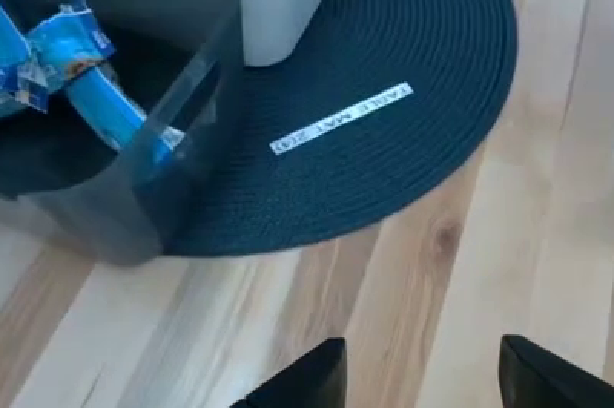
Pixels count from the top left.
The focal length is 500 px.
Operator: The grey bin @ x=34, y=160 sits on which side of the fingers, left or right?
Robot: left
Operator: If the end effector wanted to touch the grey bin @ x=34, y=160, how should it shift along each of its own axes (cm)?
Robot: 19.9 to the left / 2.3 up / 17.6 forward
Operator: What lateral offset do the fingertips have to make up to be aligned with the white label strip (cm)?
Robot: 0.3 to the left
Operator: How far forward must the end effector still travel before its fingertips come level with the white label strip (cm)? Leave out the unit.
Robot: 23.3
